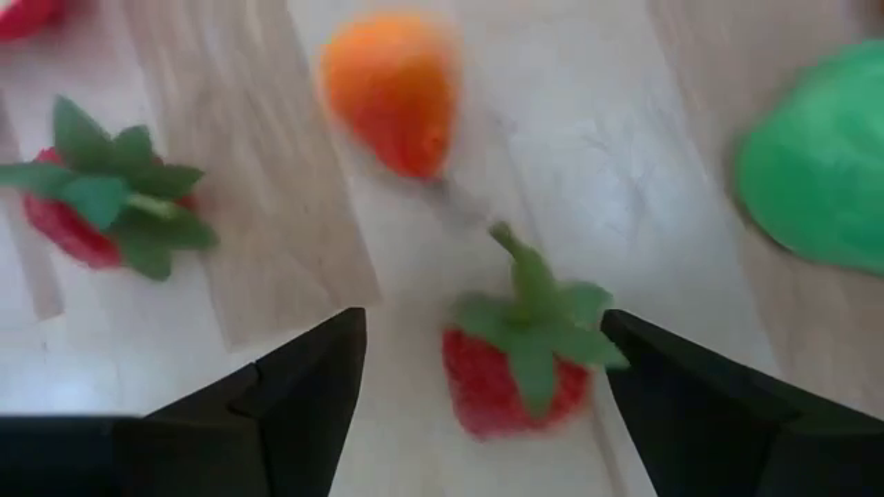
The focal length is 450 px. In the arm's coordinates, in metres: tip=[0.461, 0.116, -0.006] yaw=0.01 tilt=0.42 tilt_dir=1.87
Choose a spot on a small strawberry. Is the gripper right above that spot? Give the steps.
Small strawberry: pixel (105, 198)
Spot straight below the gripper: (486, 326)
Gap right in the picture ≈ -0.080 m
Gap up in the picture ≈ 0.028 m
Picture right, in the arm's axes = (cos(yaw), sin(yaw)) = (cos(0.01), sin(0.01)) = (1.000, 0.010)
Picture up, in the arm's axes = (-sin(yaw), cos(yaw)) = (-0.010, 1.000)
Move = gap right × picture right + gap up × picture up = -0.080 × (1.000, 0.010) + 0.028 × (-0.010, 1.000) = (-0.080, 0.027) m
New position = tip + move = (0.461, 0.116) + (-0.080, 0.027) = (0.381, 0.143) m
Length of the move = √((-0.080)² + 0.027²) = 0.084 m
Lined up (within 0.02 m)? 0.084 ≥ 0.02, so no
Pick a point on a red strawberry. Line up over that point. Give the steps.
Red strawberry: pixel (489, 407)
Spot straight below the gripper: (486, 326)
Gap right in the picture ≈ 0.001 m
Gap up in the picture ≈ -0.015 m
Picture right, in the arm's axes = (cos(yaw), sin(yaw)) = (cos(0.01), sin(0.01)) = (1.000, 0.010)
Picture up, in the arm's axes = (-sin(yaw), cos(yaw)) = (-0.010, 1.000)
Move = gap right × picture right + gap up × picture up = 0.001 × (1.000, 0.010) + (-0.015) × (-0.010, 1.000) = (0.001, -0.015) m
New position = tip + move = (0.461, 0.116) + (0.001, -0.015) = (0.462, 0.101) m
Length of the move = √(0.001² + (-0.015)²) = 0.015 m
Lined up before the move (within 0.02 m)? 0.015 < 0.02, so yes
